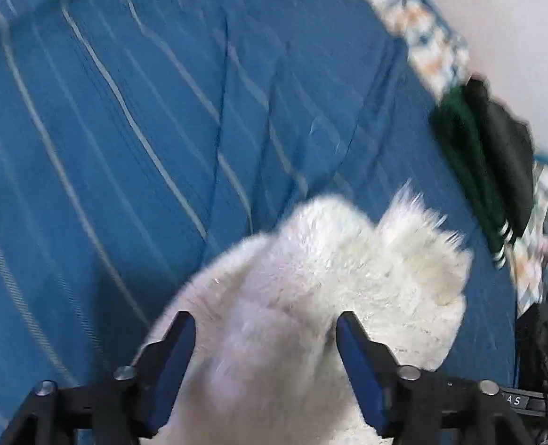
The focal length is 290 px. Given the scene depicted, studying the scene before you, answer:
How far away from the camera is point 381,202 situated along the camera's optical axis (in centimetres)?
30.4

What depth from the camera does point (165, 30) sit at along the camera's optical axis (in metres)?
0.228

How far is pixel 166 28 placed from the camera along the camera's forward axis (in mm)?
229

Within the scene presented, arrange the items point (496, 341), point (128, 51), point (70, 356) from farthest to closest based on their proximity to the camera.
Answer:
point (496, 341) > point (128, 51) > point (70, 356)

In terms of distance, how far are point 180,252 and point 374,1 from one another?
637 millimetres

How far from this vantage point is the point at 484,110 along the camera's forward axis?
36.4cm

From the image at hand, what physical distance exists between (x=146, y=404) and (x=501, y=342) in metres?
0.695

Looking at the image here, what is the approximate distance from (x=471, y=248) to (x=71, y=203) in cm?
55.2

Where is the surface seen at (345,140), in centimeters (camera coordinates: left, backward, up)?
(-7.6, -29.5, 8.8)

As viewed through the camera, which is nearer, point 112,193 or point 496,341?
point 112,193

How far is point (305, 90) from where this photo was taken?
0.286m

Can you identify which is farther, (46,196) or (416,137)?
(416,137)

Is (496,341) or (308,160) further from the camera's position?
(496,341)

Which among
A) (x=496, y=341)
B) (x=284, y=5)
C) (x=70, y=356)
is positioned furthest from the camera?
(x=496, y=341)

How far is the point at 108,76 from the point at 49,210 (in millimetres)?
122

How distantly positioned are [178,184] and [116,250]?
66 millimetres

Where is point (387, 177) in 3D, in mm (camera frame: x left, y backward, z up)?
(-133, -320, 54)

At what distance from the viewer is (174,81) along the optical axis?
0.222 metres

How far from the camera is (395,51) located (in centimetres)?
42.8

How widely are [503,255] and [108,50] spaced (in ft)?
2.400

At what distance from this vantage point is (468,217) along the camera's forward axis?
0.437 m

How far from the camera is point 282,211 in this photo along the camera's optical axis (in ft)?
0.776

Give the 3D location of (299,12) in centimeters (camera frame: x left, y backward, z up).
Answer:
(-3.7, -31.9, 28.7)
